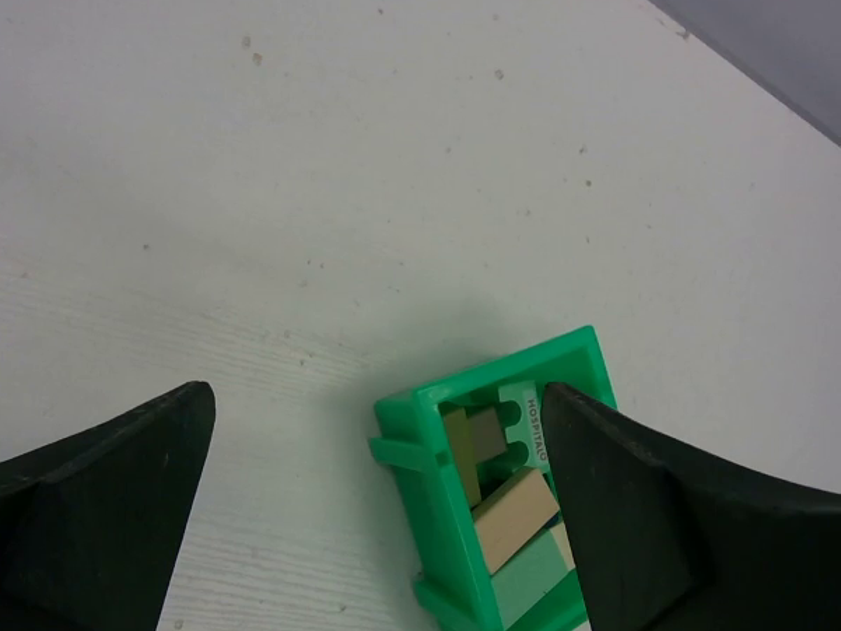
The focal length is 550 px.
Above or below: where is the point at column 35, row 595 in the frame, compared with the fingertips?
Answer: Below.
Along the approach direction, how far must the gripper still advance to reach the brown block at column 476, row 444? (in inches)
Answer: About 3.0 in.
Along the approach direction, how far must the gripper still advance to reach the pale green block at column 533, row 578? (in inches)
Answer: About 0.5 in.
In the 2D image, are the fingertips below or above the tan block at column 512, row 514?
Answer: Above.
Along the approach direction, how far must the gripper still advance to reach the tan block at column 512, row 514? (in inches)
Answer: About 1.5 in.
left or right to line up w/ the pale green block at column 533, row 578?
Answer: Right.
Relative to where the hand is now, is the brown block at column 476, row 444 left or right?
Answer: Right.
